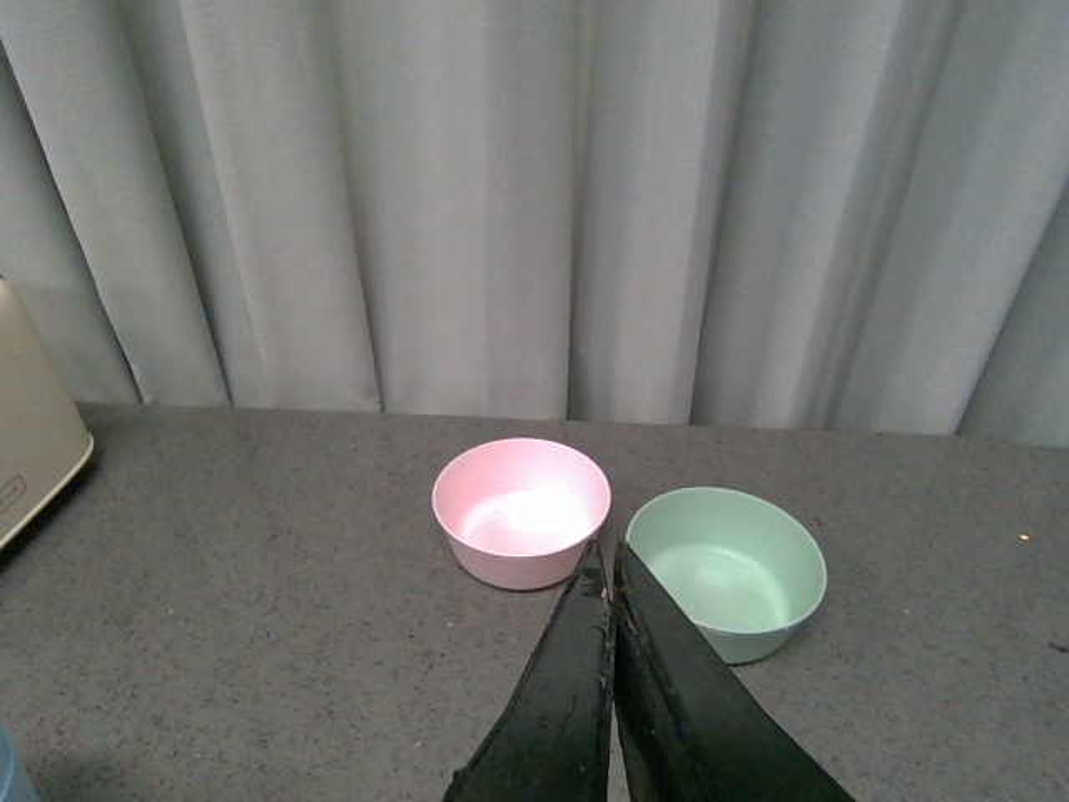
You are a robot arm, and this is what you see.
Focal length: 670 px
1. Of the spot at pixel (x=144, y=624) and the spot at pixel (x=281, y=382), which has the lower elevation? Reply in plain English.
It's the spot at pixel (x=144, y=624).
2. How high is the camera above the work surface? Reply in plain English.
The camera is at 13.3 in.
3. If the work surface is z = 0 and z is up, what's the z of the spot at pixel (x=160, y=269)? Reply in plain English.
Its height is 5.6 in.
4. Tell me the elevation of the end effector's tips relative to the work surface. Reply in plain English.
The tips are 10.4 in up.
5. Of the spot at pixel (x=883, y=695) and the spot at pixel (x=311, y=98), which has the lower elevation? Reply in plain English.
It's the spot at pixel (x=883, y=695).
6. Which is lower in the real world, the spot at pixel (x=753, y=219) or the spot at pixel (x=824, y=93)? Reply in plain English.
The spot at pixel (x=753, y=219) is lower.
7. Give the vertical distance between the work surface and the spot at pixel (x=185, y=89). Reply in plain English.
Its height is 10.8 in.
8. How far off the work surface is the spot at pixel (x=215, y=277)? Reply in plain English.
Its height is 5.0 in.
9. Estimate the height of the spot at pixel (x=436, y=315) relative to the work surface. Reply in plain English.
Its height is 4.0 in.
